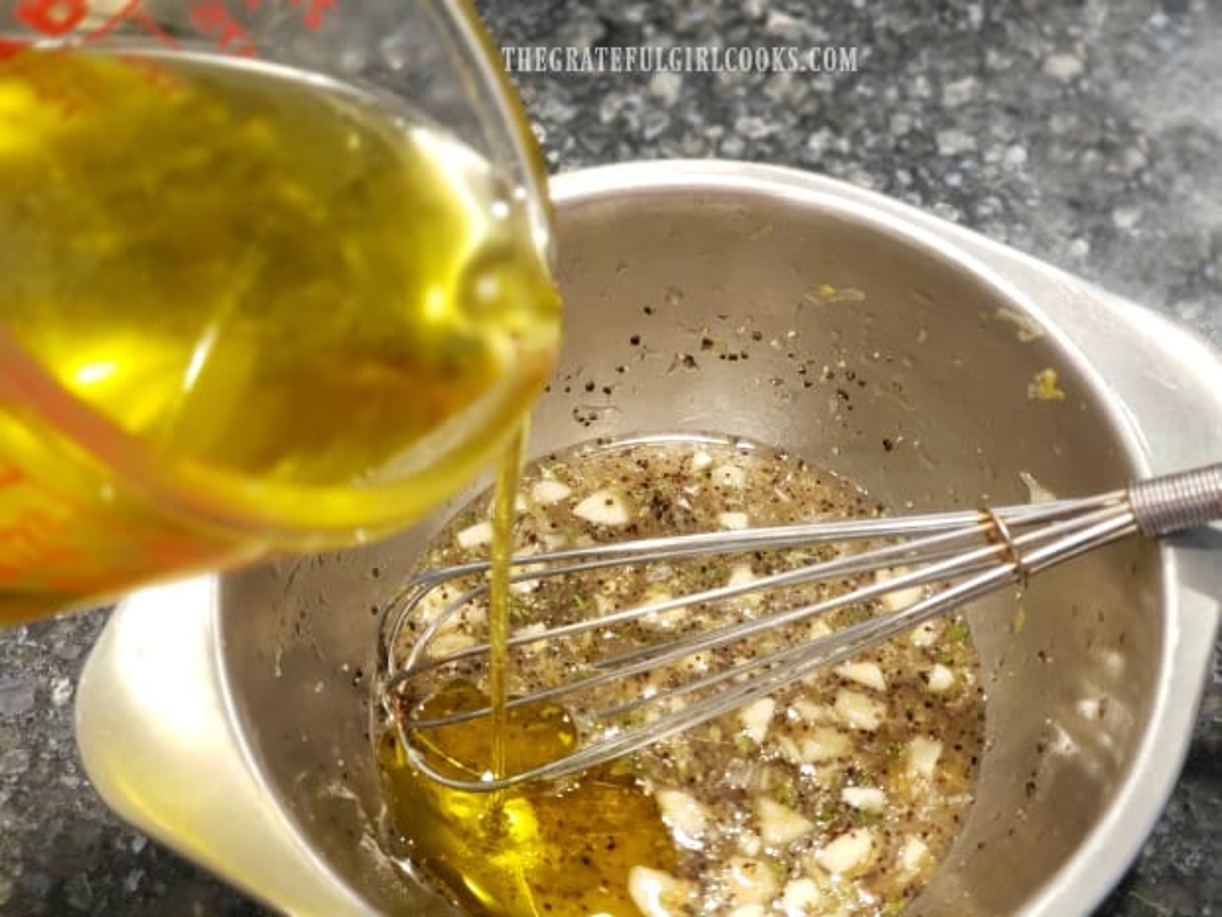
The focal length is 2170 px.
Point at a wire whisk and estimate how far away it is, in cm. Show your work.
Location: (728, 624)
Endpoints: (385, 701), (1219, 493)
Apparent size = √((1219 - 385)² + (701 - 493)²) = 860 px
True size ≈ 14.5 cm
Depth = focal length × true size / apparent size = 2170 × 14.5 / 860 = 36.6 cm
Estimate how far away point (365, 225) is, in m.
0.302
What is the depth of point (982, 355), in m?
0.372
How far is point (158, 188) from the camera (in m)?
0.299
